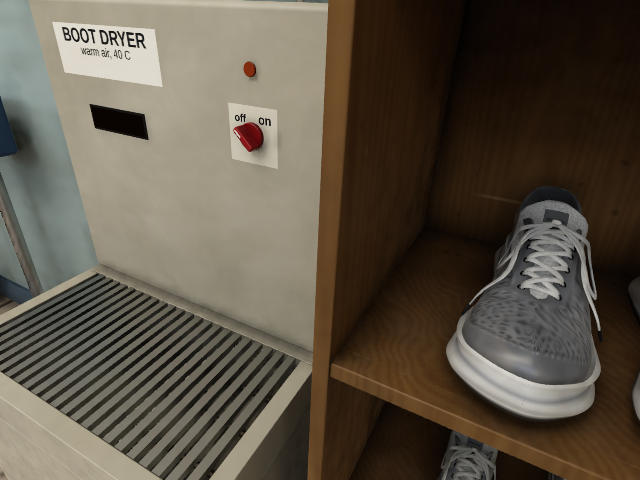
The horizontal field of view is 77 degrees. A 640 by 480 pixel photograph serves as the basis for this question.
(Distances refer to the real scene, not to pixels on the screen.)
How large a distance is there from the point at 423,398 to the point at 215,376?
0.44m

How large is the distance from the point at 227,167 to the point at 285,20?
23.5 centimetres

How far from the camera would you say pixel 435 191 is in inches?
23.25

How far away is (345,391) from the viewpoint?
446 millimetres

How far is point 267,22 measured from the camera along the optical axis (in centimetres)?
50.4

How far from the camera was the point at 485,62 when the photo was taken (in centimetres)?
49.4

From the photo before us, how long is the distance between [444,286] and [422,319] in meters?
0.07

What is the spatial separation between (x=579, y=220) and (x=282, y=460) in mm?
575

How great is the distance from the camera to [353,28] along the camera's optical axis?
0.770 ft

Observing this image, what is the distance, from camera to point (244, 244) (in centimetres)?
69.0

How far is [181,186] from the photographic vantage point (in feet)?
2.31

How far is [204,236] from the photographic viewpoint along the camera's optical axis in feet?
2.40

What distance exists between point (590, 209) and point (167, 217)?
2.218 ft

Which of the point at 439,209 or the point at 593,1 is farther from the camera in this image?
the point at 439,209

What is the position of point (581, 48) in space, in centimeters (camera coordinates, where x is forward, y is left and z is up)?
(44.5, -29.0, 21.2)

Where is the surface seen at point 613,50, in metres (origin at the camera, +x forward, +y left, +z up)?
(0.434, -0.317, 0.204)

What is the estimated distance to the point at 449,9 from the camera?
0.42 meters

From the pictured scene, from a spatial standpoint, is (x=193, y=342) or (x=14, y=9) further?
(x=14, y=9)

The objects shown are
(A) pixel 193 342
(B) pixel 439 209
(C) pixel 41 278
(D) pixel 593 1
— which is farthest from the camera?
(C) pixel 41 278

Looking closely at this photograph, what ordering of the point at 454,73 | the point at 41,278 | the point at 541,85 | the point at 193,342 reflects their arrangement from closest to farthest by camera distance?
1. the point at 541,85
2. the point at 454,73
3. the point at 193,342
4. the point at 41,278

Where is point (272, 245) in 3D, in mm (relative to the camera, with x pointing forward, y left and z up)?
(660, 78, -9)

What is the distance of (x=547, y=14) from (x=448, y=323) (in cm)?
35.9

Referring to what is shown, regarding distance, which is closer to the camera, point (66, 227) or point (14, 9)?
point (14, 9)
